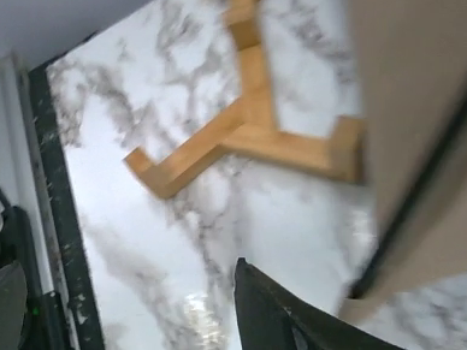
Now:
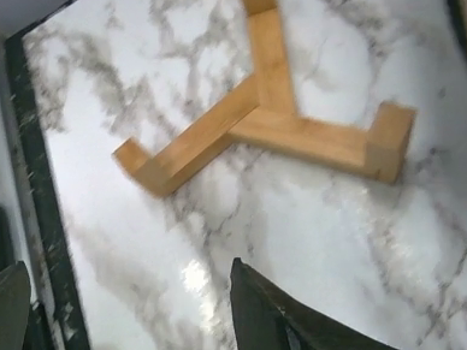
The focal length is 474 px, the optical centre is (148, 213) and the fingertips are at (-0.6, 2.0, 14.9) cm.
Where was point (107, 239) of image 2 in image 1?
[116, 235]
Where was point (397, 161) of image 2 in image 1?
[352, 162]
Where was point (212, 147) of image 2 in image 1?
[207, 156]
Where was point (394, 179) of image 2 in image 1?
[354, 180]
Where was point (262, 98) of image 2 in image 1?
[249, 116]
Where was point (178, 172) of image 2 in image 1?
[178, 177]
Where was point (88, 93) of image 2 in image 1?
[102, 114]
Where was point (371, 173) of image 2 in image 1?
[336, 175]
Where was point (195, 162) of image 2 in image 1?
[192, 169]
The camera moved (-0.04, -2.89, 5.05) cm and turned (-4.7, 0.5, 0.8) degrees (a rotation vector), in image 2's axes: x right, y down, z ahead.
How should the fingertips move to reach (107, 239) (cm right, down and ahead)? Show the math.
In image 1: (116, 235)
Lens distortion: small
Without the rotation = (116, 235) rotated by (4.7, -0.5, -0.8) degrees = (112, 197)
Parallax in y = 197 - 239 = -42 px
Pixels from centre = 197 - 213 = -16 px
Depth = (focal length * move down - pixels from centre * move ahead) / parallax = (474 * (-2.89) - (-16) * 5.05) / (-42) = (-1369.86 - (-80.8)) / (-42) = -1289.06 / (-42) = 30.7 cm
Right of the camera = (x - centre x) * depth / focal length = (107 - 148) * 30.7 / 474 = -2.7 cm
Down from the camera = (y - centre y) * depth / focal length = (239 - 213) * 30.7 / 474 = 1.7 cm
Offset = (right, down, depth) - fingertips = (-2.7, 1.7, 30.7) - (-0.6, 2.0, 14.9) = (-2.1, -0.3, 15.8) cm
Between the fingers? no
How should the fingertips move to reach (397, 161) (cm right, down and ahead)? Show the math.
In image 1: (352, 162)
Lens distortion: small
Without the rotation = (352, 162) rotated by (4.7, -0.5, -0.8) degrees = (349, 120)
Parallax in x = 349 - 397 = -48 px
Pixels from centre = 349 - 148 = 201 px
Depth = (focal length * move right - pixels from centre * move ahead) / parallax = (474 * (-0.04) - 201 * 5.05) / (-48) = (-18.96 - 1015.05) / (-48) = -1034.01 / (-48) = 21.5 cm
Right of the camera = (x - centre x) * depth / focal length = (397 - 148) * 21.5 / 474 = 11.3 cm
Down from the camera = (y - centre y) * depth / focal length = (161 - 213) * 21.5 / 474 = -2.4 cm
Offset = (right, down, depth) - fingertips = (11.3, -2.4, 21.5) - (-0.6, 2.0, 14.9) = (11.9, -4.4, 6.6) cm
Between the fingers? no
